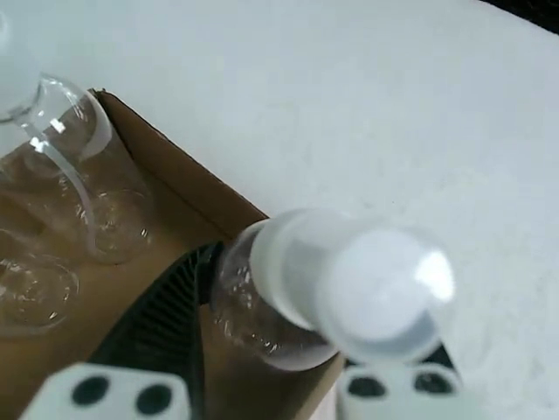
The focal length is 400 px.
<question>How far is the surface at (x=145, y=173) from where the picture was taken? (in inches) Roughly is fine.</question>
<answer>9 in</answer>
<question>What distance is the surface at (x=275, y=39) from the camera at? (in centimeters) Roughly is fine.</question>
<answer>27 cm</answer>
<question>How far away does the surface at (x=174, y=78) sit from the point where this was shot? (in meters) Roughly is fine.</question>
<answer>0.25 m</answer>
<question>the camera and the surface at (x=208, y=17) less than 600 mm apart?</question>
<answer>yes</answer>
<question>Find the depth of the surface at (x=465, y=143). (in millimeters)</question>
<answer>234 mm</answer>
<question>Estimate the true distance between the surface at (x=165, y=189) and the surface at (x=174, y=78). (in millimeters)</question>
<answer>79 mm</answer>
